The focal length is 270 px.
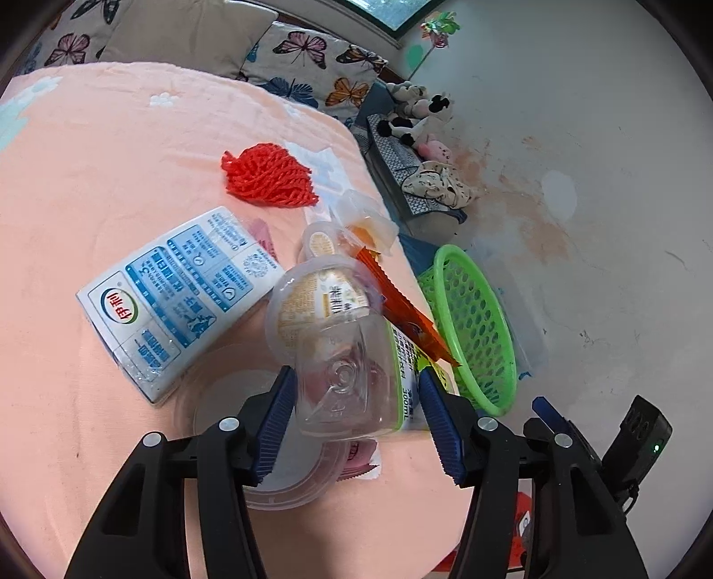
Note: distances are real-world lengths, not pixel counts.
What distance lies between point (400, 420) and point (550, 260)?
101.8 cm

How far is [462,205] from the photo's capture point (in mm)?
1005

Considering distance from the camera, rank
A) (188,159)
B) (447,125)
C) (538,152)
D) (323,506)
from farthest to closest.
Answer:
(447,125) > (538,152) > (188,159) > (323,506)

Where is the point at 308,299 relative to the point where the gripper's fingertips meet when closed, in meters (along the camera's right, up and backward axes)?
(-0.022, 0.037, -0.002)

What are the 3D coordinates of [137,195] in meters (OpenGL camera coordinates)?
(-0.170, 0.084, -0.151)

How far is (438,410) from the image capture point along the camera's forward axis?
0.092 meters

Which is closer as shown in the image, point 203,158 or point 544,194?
point 203,158

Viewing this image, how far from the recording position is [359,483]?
0.164 m

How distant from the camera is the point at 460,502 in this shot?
20.6 centimetres

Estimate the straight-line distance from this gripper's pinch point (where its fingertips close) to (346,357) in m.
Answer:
0.028

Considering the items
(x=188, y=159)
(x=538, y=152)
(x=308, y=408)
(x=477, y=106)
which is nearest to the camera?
(x=308, y=408)

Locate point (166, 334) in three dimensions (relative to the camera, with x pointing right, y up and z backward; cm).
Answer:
(-8.4, -1.4, -10.2)

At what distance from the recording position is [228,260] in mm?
137

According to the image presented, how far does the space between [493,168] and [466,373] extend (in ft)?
3.470

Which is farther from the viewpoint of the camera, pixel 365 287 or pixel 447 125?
pixel 447 125

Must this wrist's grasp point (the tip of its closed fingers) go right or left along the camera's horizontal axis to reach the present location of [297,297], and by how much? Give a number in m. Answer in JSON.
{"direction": "left", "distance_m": 0.028}

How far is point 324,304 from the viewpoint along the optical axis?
130 mm

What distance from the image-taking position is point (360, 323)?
0.114 m

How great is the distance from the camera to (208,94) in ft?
0.843

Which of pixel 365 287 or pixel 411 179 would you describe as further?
pixel 411 179

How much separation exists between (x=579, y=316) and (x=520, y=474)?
0.994 meters

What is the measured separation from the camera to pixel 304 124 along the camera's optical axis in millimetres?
362

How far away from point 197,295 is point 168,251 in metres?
0.029

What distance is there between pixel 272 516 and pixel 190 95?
45.2 centimetres

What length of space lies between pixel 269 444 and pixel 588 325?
1.047 meters

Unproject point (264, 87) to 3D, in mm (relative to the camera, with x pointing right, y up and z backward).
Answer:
(-328, 789, -728)

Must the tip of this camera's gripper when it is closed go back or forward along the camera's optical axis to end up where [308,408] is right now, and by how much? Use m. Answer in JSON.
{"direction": "back", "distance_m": 0.027}
